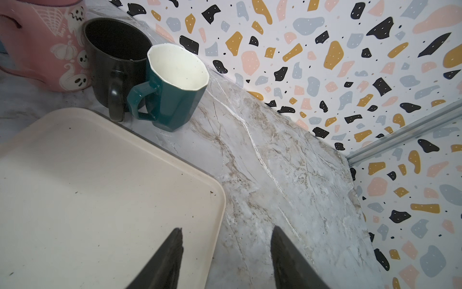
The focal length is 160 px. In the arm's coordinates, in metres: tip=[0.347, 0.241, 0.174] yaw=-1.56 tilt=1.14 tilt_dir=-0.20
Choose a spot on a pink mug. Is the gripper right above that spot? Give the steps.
Pink mug: pixel (41, 27)
Where the gripper would land: (175, 254)
Error right in the picture ~ -0.193 m
Error up in the picture ~ 0.180 m
Picture right, in the arm's axes = (cos(yaw), sin(yaw)) = (cos(-1.56), sin(-1.56)) = (0.011, -1.000)
Picture up, in the arm's axes = (-sin(yaw), cos(yaw)) = (1.000, 0.011)
Move = error right * picture right + error up * picture up = -0.193 * (0.011, -1.000) + 0.180 * (1.000, 0.011) = (0.178, 0.195) m
Goal = tip + move = (0.347, 0.241) + (0.178, 0.195) = (0.525, 0.436) m
Length of the move = sqrt(0.178**2 + 0.195**2) = 0.264 m
Lined up (within 0.02 m)? 0.264 >= 0.02, so no
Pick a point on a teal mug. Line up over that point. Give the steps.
Teal mug: pixel (172, 90)
Where the gripper would land: (175, 254)
Error right in the picture ~ -0.052 m
Error up in the picture ~ 0.157 m
Picture right, in the arm's axes = (cos(yaw), sin(yaw)) = (cos(-1.56), sin(-1.56)) = (0.011, -1.000)
Picture up, in the arm's axes = (-sin(yaw), cos(yaw)) = (1.000, 0.011)
Move = error right * picture right + error up * picture up = -0.052 * (0.011, -1.000) + 0.157 * (1.000, 0.011) = (0.156, 0.054) m
Goal = tip + move = (0.347, 0.241) + (0.156, 0.054) = (0.503, 0.295) m
Length of the move = sqrt(0.156**2 + 0.054**2) = 0.165 m
Lined up before moving (within 0.02 m)? 0.165 >= 0.02, so no
